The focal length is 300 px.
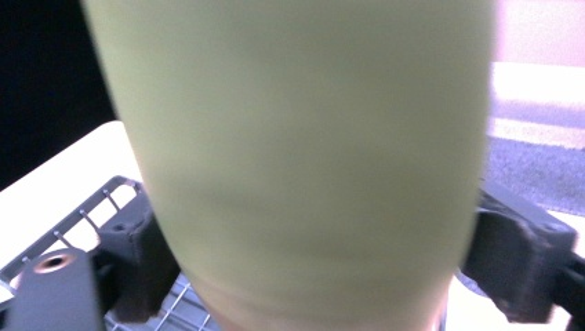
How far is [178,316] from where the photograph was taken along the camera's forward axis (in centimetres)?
21.2

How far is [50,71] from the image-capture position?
80.8 centimetres

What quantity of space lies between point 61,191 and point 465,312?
0.475 meters

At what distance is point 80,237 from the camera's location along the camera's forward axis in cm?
32.1

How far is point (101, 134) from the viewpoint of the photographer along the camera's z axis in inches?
19.47

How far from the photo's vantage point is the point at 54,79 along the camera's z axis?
82.1cm

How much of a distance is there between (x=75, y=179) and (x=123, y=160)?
6.5 cm

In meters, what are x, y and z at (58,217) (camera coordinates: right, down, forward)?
(-0.281, 0.062, 0.359)

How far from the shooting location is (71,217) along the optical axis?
0.201m

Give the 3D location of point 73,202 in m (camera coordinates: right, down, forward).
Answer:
(-0.275, 0.045, 0.376)

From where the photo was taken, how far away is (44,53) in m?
0.788

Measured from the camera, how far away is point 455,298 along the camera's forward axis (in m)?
0.228
